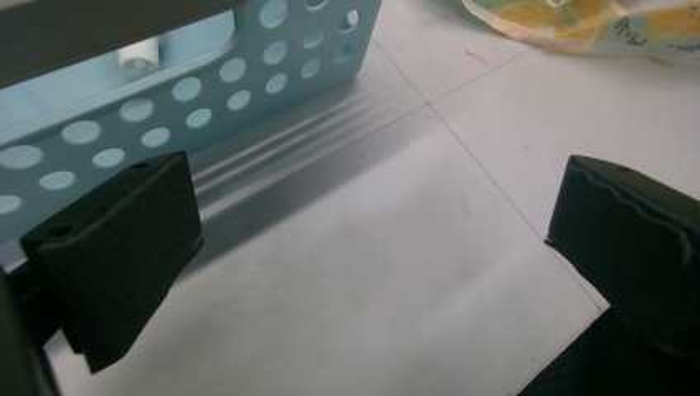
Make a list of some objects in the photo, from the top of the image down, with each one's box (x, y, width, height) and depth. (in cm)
1. yellow plastic bag: [462, 0, 238, 63], 16.8 cm
2. light blue plastic basket: [0, 0, 381, 243], 11.8 cm
3. white cylindrical object: [117, 38, 43, 41], 13.2 cm

